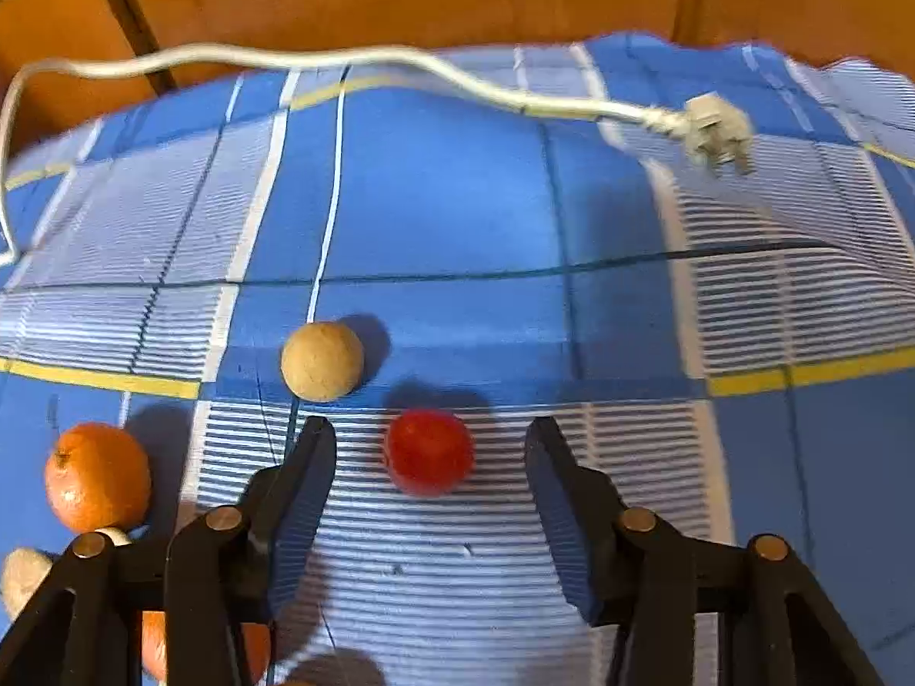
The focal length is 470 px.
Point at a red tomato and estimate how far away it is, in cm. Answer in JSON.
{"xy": [429, 446], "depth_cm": 11.7}
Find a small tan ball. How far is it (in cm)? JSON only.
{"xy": [322, 356], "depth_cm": 13.6}
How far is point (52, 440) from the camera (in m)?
0.145
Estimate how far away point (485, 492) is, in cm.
12.7
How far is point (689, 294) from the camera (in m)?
0.141
